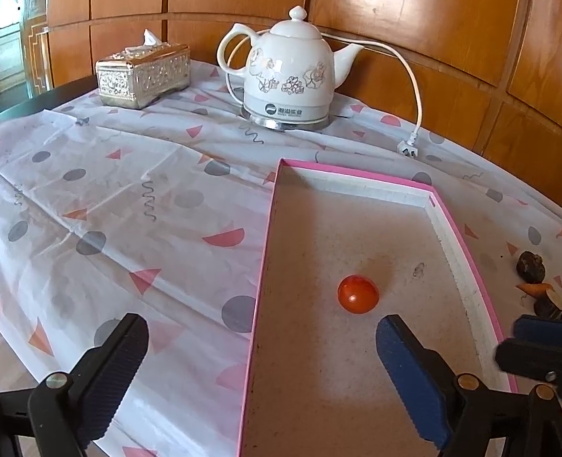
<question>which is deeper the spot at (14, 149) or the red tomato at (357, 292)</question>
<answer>spot at (14, 149)</answer>
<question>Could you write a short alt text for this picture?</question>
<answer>Black gripper fingers reach over a table set with a shallow tray, a kettle and a tissue box.</answer>
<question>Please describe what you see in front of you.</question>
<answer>A shallow tray with a pink rim sits on a table covered by a white cloth with grey dots and reddish triangles, and a small round red item that looks like a tomato lies in it. Behind it are a white floral kettle with a white cord and a decorative tissue box, in front of brown paneling. My black gripper fingers show at the bottom, and a few small dark items are at the right edge.</answer>
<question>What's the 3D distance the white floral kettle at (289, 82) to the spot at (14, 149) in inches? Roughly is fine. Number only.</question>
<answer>18</answer>
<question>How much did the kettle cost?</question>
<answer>I can't tell its price from a photo.</answer>
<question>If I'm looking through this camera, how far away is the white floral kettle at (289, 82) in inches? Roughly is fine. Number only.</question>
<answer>16</answer>
